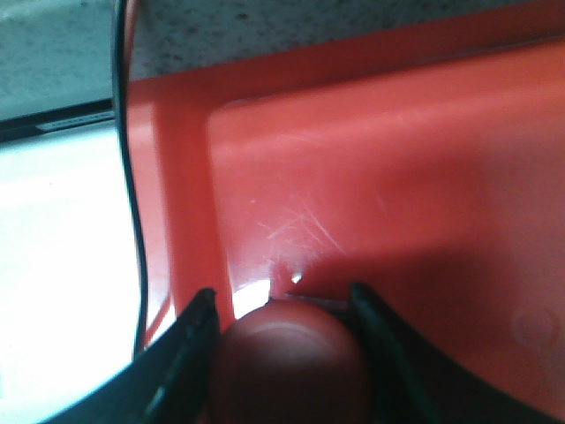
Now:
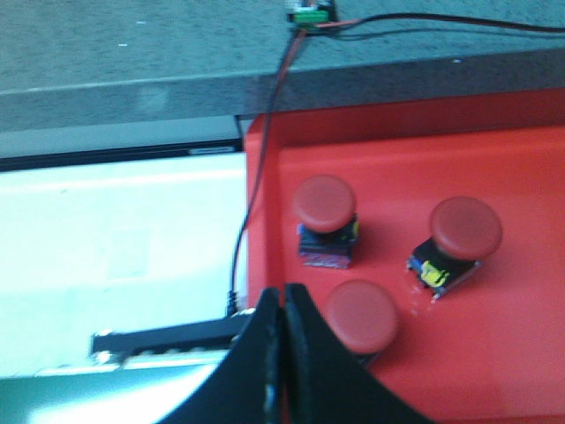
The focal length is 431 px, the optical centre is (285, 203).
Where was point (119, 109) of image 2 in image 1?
out of view
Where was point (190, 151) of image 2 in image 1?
[41, 126]
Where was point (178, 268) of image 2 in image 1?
[57, 379]
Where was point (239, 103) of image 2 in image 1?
[62, 73]
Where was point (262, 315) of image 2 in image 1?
on the gripper
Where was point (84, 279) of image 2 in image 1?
out of view
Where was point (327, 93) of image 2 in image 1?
[281, 24]
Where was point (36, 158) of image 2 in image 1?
out of view
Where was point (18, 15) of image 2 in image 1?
out of view
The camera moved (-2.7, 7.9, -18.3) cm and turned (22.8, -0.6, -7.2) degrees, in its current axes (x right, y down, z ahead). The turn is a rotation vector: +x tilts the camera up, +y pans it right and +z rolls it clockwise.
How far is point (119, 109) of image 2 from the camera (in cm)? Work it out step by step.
Match in image 1: out of view, so can't triangulate
Depth by eye ≈ 31.5 cm
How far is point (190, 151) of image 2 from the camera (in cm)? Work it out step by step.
Match in image 1: (41, 126)
Lens distortion: small
With the camera's turn undone = (41, 126) rotated by (-22.8, 0.6, 7.2) degrees = (49, 269)
Shift in x = 49 - 190 = -141 px
Pixels from centre = 49 - 285 = -236 px
Depth = (focal length × move right - pixels from centre × move ahead) / shift = (431 × (-2.7) - (-236) × (-18.3)) / (-141) = (-1163.7 - 4318.8) / (-141) = -5482.5 / (-141) = 38.9 cm
